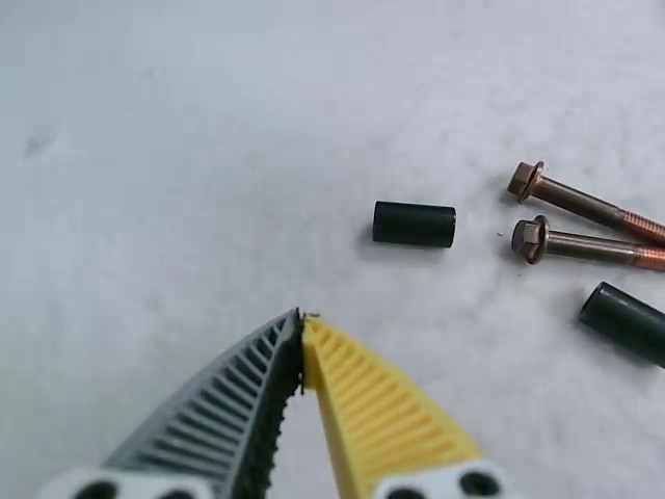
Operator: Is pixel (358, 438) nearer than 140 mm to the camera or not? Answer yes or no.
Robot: yes
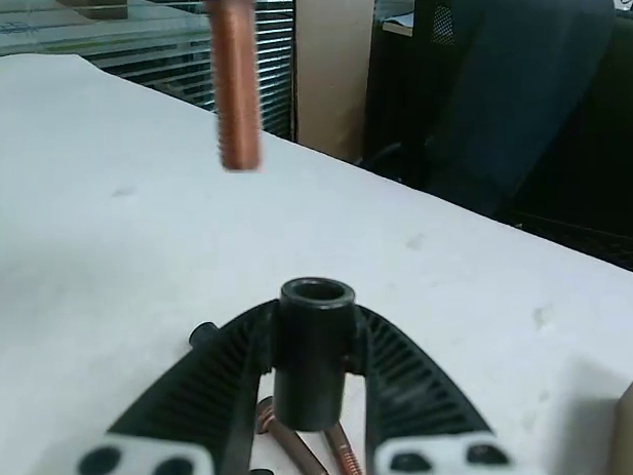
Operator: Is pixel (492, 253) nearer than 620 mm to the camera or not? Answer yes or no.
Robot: yes
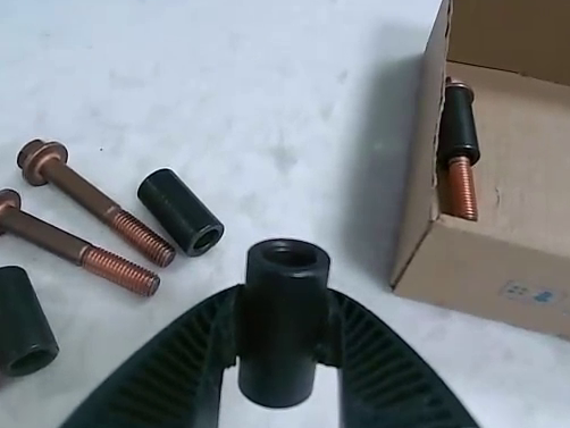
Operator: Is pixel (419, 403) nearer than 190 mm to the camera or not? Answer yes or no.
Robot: yes
